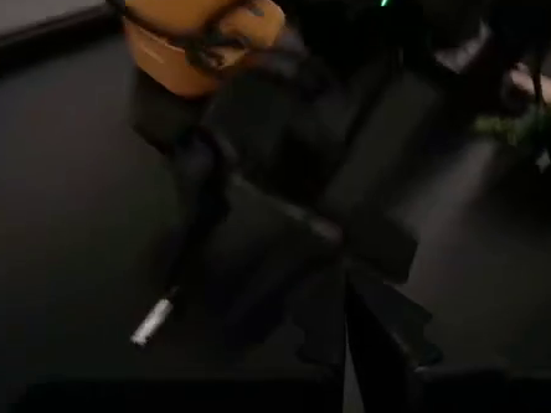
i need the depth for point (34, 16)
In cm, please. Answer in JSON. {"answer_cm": 42.4}
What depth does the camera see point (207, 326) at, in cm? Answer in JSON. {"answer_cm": 27.5}
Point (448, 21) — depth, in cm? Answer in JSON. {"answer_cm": 22.8}
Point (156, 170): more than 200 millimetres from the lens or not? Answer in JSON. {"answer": true}
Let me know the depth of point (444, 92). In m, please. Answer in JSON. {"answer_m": 0.519}
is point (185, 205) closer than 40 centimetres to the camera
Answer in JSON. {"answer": true}
